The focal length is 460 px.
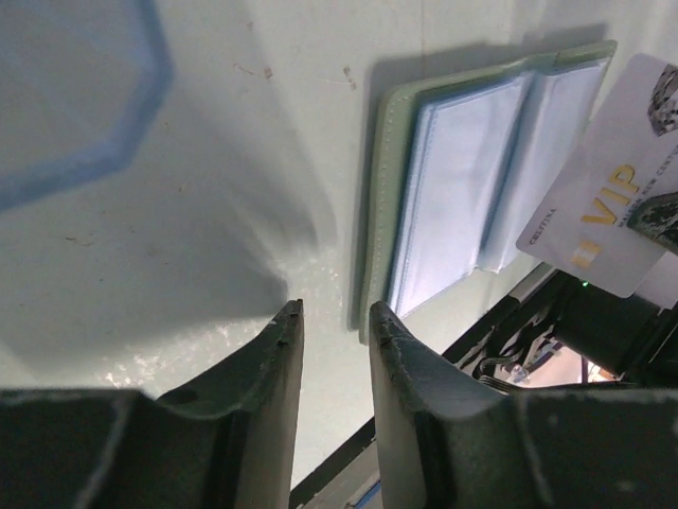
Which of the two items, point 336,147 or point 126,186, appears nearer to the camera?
point 126,186

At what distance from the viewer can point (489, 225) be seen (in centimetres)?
21.3

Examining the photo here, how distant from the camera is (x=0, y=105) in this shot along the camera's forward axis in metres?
0.075

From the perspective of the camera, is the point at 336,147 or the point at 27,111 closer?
the point at 27,111

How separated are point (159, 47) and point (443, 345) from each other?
222 mm

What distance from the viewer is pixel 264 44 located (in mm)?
102

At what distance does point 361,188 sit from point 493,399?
89mm

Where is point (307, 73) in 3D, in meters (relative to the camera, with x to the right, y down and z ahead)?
(-0.008, -0.045, 0.114)

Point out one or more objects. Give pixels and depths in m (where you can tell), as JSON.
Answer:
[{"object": "clear plastic box", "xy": [16, 106]}, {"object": "whitish credit card", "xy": [636, 175], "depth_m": 0.177}]

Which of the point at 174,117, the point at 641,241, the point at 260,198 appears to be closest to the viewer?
the point at 174,117

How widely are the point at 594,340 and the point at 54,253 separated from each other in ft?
1.167

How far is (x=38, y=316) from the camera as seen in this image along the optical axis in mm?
96

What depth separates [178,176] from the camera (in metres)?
0.103

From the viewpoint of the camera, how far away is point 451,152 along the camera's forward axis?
0.158 metres

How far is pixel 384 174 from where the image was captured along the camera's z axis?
0.474ft

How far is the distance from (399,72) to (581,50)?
115 mm

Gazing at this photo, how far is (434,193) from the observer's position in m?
0.164

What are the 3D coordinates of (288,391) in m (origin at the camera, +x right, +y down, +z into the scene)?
(-0.011, 0.030, 0.100)
